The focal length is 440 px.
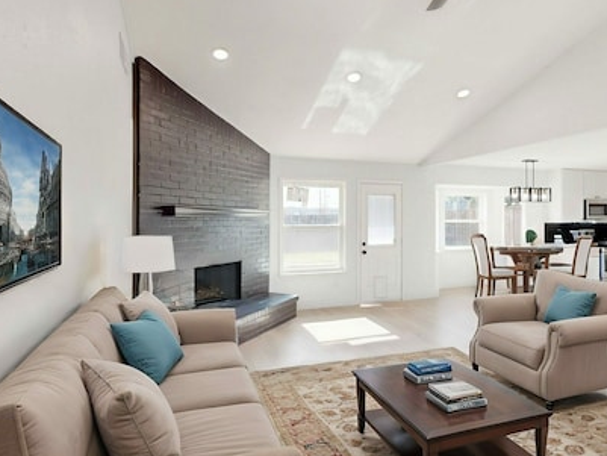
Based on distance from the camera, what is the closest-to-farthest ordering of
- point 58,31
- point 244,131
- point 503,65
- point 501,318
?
point 58,31 → point 501,318 → point 503,65 → point 244,131

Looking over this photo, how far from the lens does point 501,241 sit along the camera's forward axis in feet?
26.0

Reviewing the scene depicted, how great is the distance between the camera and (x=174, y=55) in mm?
3669

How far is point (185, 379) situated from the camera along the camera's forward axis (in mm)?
2296

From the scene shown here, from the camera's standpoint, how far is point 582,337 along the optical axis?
2905 mm

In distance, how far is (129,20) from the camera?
3.31 meters

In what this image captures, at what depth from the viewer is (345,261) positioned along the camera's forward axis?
6.49 m

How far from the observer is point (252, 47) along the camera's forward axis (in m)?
3.64

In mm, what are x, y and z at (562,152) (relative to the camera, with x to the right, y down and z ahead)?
(3310, -972, 5517)

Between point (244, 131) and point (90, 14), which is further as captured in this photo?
point (244, 131)

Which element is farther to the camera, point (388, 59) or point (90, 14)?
point (388, 59)

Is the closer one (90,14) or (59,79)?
(59,79)

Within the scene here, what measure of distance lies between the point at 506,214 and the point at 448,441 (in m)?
6.70

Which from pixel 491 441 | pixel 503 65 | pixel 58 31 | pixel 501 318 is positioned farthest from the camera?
pixel 503 65

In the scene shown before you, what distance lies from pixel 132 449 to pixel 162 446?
84 millimetres

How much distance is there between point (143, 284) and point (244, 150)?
227 cm

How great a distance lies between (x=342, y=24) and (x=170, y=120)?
1.77 metres

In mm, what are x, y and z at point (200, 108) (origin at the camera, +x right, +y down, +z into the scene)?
(-1053, -1230, 4437)

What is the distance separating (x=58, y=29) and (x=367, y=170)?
5089mm

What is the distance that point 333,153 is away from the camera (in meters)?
6.08

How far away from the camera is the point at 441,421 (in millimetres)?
2029

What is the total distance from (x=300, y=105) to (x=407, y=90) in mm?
1164

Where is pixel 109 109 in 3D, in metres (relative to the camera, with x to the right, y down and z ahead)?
(-1.31, -0.80, 2.93)
